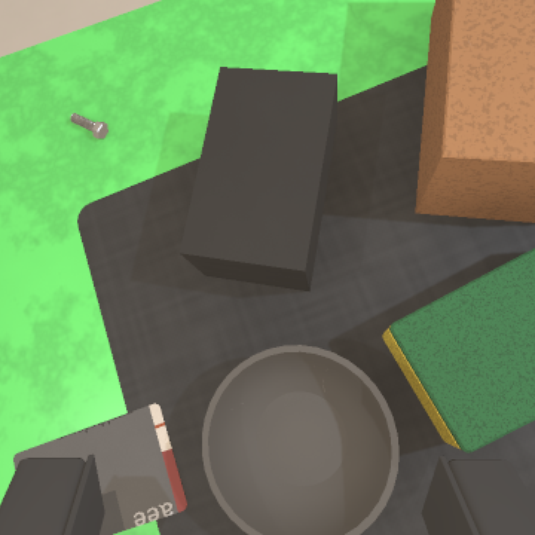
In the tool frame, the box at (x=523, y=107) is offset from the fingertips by 10.7 centimetres to the right, 4.9 centimetres up and 13.1 centimetres forward.
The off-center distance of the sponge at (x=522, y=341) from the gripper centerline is 11.0 centimetres to the right.
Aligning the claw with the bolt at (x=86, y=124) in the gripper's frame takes 9.6 centimetres to the left and 1.6 centimetres up.
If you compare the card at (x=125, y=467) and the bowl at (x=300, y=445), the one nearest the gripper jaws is the bowl.
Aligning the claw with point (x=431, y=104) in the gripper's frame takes 8.9 centimetres to the right and 3.9 centimetres up.
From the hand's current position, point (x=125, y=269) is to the left.
